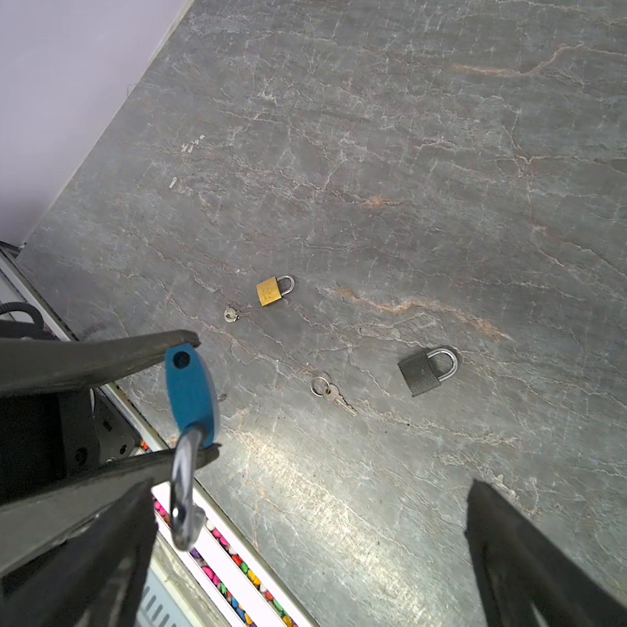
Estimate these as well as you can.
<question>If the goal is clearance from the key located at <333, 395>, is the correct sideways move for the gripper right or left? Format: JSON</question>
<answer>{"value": "left"}</answer>
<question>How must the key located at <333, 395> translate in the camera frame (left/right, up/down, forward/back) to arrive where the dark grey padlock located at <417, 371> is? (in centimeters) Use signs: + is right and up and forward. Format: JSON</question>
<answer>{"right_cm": 7.6, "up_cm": 2.7, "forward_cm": -2.6}</answer>
